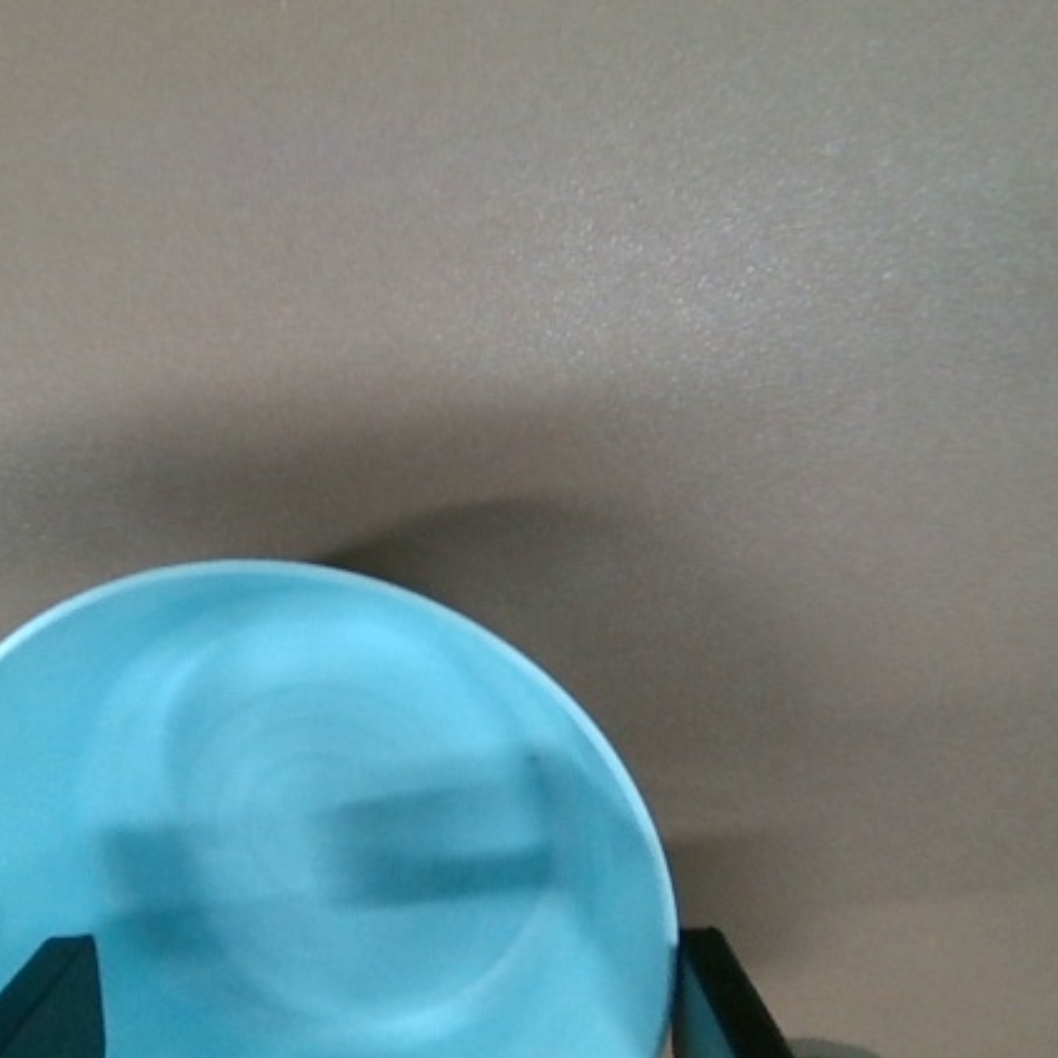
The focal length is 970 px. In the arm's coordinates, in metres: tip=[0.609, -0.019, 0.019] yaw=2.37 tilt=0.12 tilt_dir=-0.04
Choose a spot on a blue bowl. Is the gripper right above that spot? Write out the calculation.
Blue bowl: pixel (354, 853)
Going straight down, the gripper lands at: (405, 895)
Error right in the picture ≈ -0.010 m
Error up in the picture ≈ 0.009 m
Picture right, in the arm's axes = (cos(yaw), sin(yaw)) = (cos(2.37), sin(2.37)) = (-0.717, 0.697)
Picture up, in the arm's axes = (-sin(yaw), cos(yaw)) = (-0.697, -0.717)
Move = error right * picture right + error up * picture up = -0.010 * (-0.717, 0.697) + 0.009 * (-0.697, -0.717) = (0.001, -0.013) m
Target = tip + move = (0.609, -0.019) + (0.001, -0.013) = (0.610, -0.032) m
Length of the move = sqrt(0.001^2 + (-0.013)^2) = 0.013 m
Lined up (within 0.02 m)? 0.013 < 0.02, so yes
